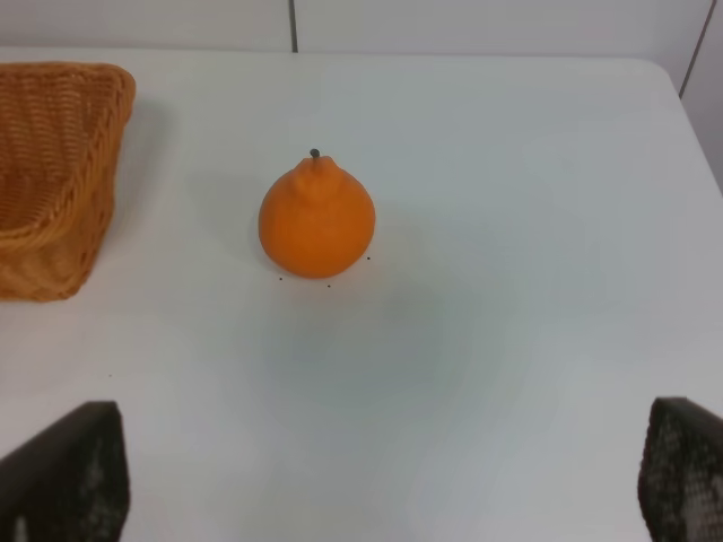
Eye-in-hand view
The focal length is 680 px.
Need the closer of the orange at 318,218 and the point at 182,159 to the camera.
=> orange at 318,218
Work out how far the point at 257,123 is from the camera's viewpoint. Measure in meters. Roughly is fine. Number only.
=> 0.62
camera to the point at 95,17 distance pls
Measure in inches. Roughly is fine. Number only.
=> 28
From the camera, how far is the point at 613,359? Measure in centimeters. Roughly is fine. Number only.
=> 43
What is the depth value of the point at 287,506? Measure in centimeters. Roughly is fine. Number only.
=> 38
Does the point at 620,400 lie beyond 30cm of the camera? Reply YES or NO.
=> YES
